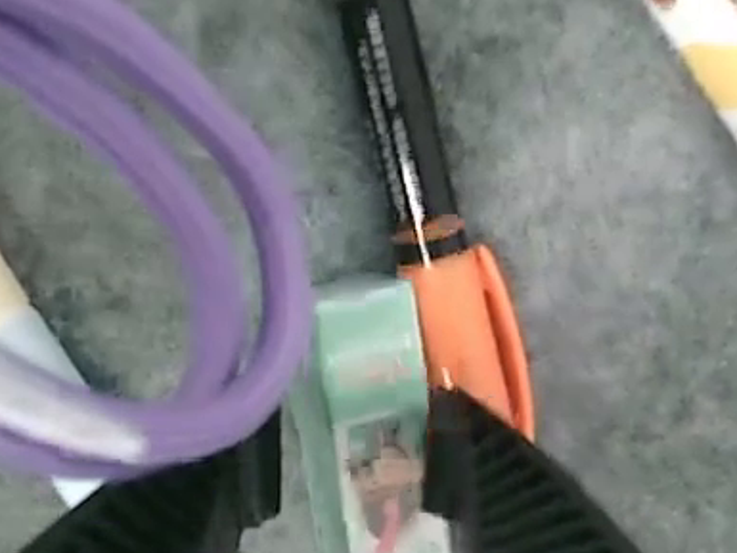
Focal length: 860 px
What's the camera's distance to the spot at pixel <577, 464>? A rough figure will do. -> Approximately 6 inches.
Distance of the spot at pixel <165, 366> from the lens? A rough figure will do. -> Around 5 inches.
Can you tell how far the spot at pixel <634, 22> is from the camera? A rough figure will do. -> 5 inches, roughly.
how far between the spot at pixel <682, 249> and the spot at pixel <60, 270>
A rough figure will do. -> I get 4 inches.
How much distance lies between the spot at pixel <165, 366> and the spot at pixel <659, 414>, point to point? A rough figure will do. -> ~3 inches
camera to the spot at pixel <659, 414> distance pls
A rough figure will do. -> Depth: 6 inches.
Quick check: how far is the spot at pixel <577, 464> from the spot at pixel <471, 198>? A rough figure will do. -> Approximately 2 inches.
